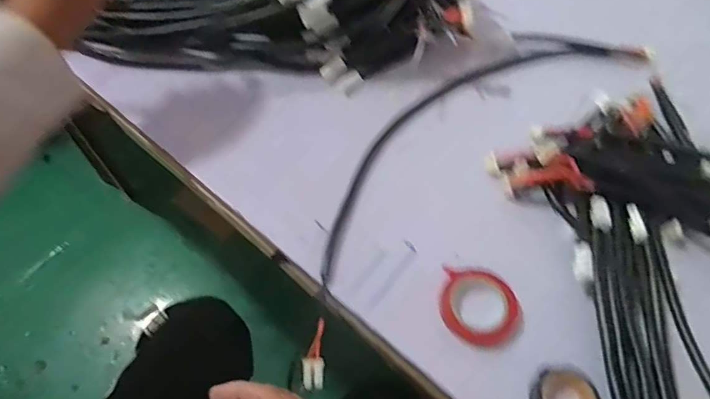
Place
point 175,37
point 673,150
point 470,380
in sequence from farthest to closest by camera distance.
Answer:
1. point 175,37
2. point 673,150
3. point 470,380

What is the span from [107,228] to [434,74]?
3.401 ft

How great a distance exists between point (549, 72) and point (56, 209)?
1.180m

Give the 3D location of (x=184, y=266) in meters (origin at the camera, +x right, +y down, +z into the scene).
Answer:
(-0.441, 0.172, 1.260)

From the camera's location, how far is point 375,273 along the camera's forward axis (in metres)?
0.411

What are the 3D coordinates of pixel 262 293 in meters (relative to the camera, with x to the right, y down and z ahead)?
(-0.232, 0.235, 1.231)

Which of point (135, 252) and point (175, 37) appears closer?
point (175, 37)

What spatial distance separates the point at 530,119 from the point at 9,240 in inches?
48.47

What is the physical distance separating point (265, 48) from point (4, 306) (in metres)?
1.092

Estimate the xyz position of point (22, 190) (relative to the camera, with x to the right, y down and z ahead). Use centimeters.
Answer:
(-81.0, -2.3, 116.3)

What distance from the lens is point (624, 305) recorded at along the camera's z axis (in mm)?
390

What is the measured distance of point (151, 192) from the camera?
3.996ft

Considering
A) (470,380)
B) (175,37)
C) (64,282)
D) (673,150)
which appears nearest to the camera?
(470,380)

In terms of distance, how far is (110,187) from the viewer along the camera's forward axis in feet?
3.983

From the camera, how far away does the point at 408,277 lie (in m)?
0.415

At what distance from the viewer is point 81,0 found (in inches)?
15.37

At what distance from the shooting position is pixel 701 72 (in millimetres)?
549

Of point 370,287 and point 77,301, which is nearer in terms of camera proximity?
point 370,287

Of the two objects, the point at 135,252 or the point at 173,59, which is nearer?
the point at 173,59

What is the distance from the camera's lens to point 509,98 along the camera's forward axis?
517 mm

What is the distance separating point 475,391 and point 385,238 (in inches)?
5.37

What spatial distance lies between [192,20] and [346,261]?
30.2 centimetres

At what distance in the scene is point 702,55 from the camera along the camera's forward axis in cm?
56.2
